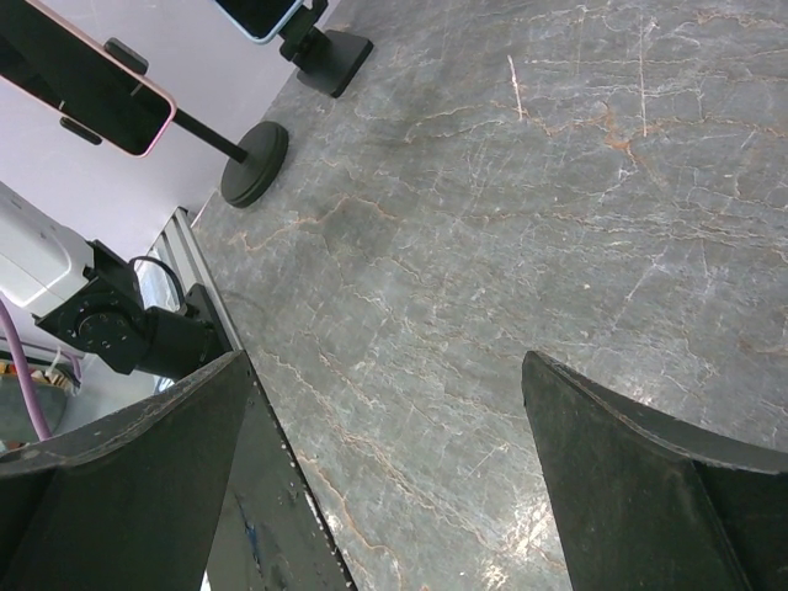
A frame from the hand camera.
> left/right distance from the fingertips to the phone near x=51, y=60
285 mm to the left.
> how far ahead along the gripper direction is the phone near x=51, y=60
336 mm.
